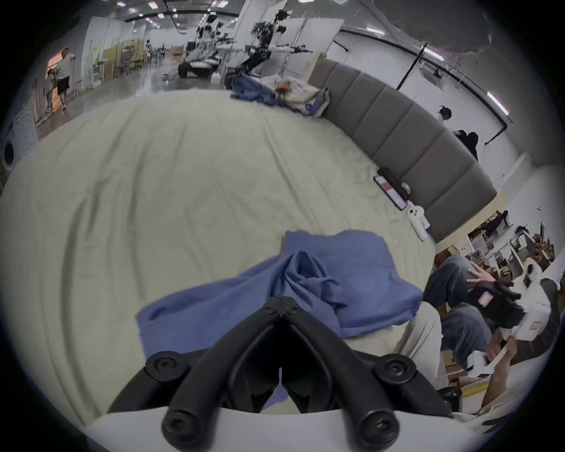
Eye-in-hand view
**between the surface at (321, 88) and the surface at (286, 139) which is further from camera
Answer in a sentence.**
Looking at the surface at (321, 88) and the surface at (286, 139), the one further back is the surface at (321, 88).

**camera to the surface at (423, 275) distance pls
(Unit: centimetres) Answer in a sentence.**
The estimated depth of the surface at (423, 275) from the camera is 34.5 cm.

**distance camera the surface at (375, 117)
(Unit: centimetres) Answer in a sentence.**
From the viewpoint of this photo, the surface at (375, 117) is 56.1 cm away.

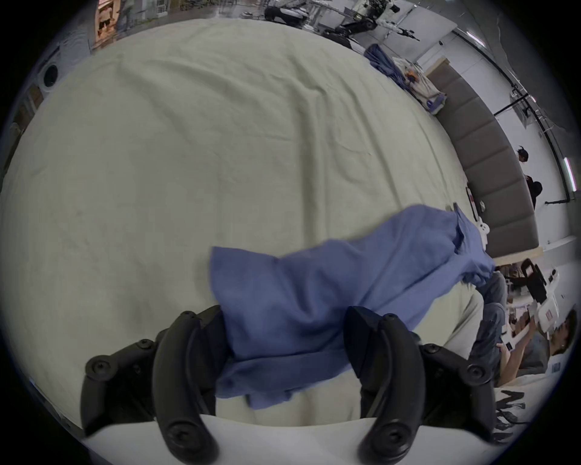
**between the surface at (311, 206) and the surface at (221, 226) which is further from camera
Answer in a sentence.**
Looking at the surface at (311, 206) and the surface at (221, 226), the one further back is the surface at (311, 206).

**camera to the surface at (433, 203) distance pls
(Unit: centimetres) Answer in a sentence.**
The estimated depth of the surface at (433, 203) from the camera is 25.6 cm.

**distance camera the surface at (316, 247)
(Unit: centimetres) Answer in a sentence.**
From the viewpoint of this photo, the surface at (316, 247) is 13.8 cm away.

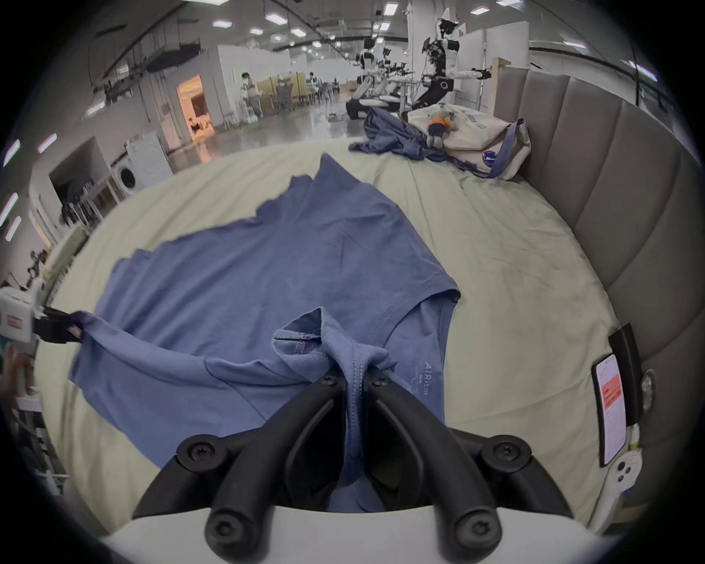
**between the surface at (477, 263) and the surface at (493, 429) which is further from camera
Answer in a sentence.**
Looking at the surface at (477, 263) and the surface at (493, 429), the one further back is the surface at (477, 263).

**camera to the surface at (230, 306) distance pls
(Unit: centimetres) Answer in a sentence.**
The estimated depth of the surface at (230, 306) from the camera is 21.6 cm.

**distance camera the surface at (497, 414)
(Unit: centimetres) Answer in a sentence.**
From the viewpoint of this photo, the surface at (497, 414) is 13.3 cm away.

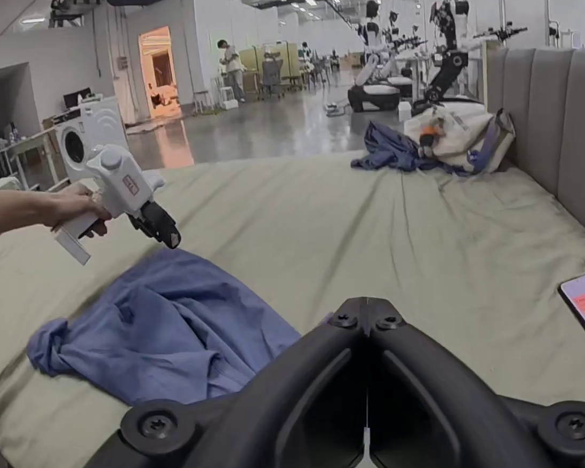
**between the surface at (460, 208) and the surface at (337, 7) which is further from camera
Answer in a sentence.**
Looking at the surface at (460, 208) and the surface at (337, 7), the one further back is the surface at (337, 7).

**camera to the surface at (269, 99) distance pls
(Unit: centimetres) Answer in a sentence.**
The estimated depth of the surface at (269, 99) from the camera is 632.8 cm.

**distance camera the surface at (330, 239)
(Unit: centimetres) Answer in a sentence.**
From the viewpoint of this photo, the surface at (330, 239) is 59.3 cm away.

